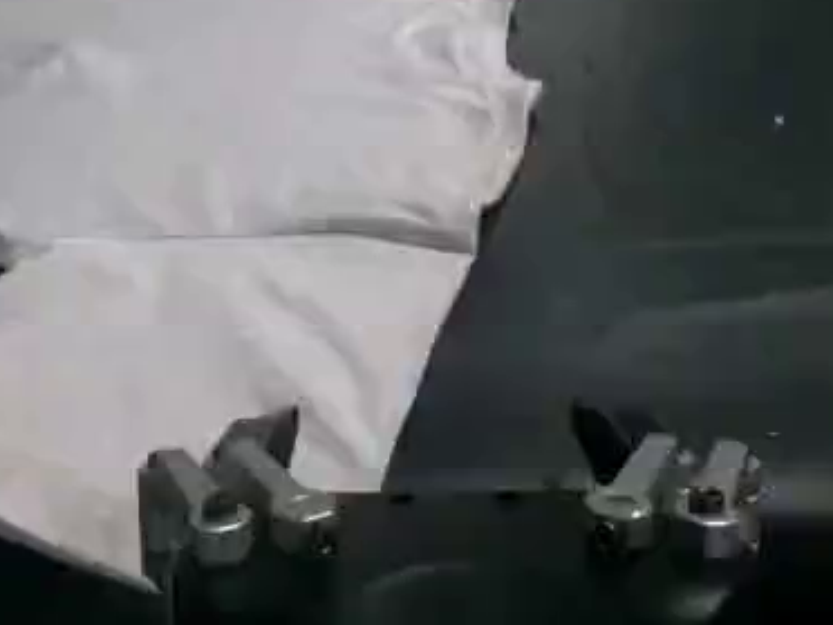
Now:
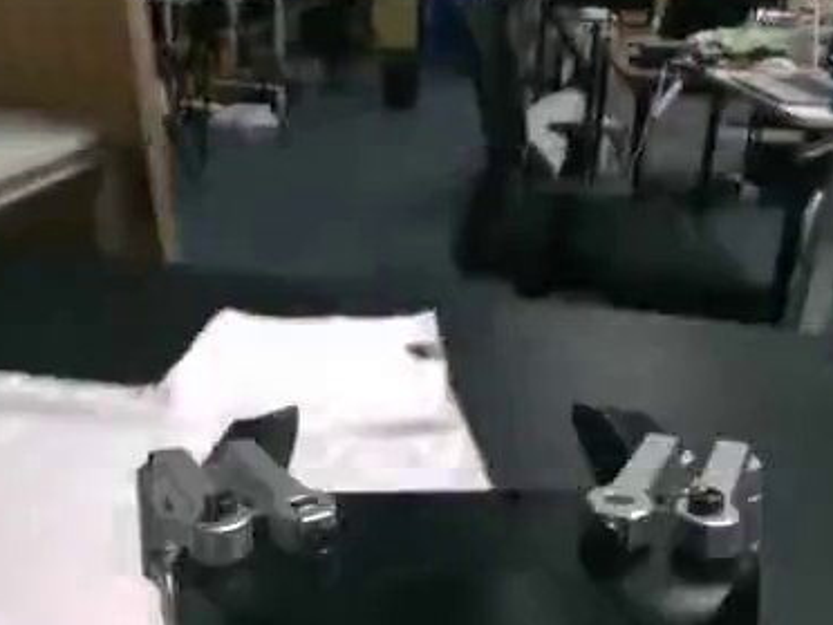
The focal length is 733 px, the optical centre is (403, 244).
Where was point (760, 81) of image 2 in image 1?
out of view
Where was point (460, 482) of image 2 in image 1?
[413, 46]
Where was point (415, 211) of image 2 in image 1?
out of view
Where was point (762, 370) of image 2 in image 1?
out of view
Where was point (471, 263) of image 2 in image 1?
out of view
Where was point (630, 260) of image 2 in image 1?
out of view
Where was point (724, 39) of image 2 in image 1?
out of view
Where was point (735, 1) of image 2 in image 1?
out of view
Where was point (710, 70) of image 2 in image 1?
out of view
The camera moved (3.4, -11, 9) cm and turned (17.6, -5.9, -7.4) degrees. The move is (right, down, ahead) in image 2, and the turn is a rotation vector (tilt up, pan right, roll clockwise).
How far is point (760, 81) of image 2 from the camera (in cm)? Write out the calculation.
Match in image 1: out of view, so can't triangulate
Depth ≈ 169.9 cm
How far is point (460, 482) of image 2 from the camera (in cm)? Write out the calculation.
Match in image 1: (413, 46)
Lens distortion: small
With the camera's turn undone = (413, 46) rotated by (-17.6, 5.9, 7.4) degrees = (498, 282)
Disparity in y = 282 - 482 = -200 px
Pixels from centre = 282 - 244 = 38 px
Depth = (focal length × move down - pixels from centre × move ahead) / disparity = (733 × (-11) - 38 × 9) / (-200) = (-8063 - 342) / (-200) = -8405 / (-200) = 42.0 cm
